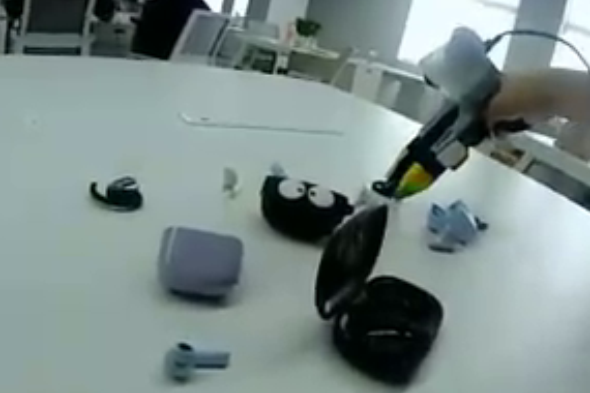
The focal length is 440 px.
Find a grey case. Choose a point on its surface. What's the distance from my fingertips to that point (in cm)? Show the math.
Where the fingertips would meet: pixel (261, 386), depth ≈ 12.4 cm
Grey case: pixel (201, 259), depth ≈ 24.4 cm
Ahead = object depth − fingertip depth = 24.4 − 12.4 = 12.0 cm
Right of the fingertips ≈ -3.6 cm
Down from the fingertips ≈ -2.7 cm
Distance = √(ahead² + right² + down²) = √(12.0² + (-3.6)² + (-2.7)²) = 12.8 cm
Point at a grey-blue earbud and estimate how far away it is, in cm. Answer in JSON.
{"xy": [193, 360], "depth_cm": 19.2}
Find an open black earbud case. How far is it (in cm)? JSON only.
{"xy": [386, 323], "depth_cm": 23.4}
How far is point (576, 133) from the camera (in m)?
1.985
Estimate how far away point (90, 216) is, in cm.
30.4
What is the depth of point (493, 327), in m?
0.286
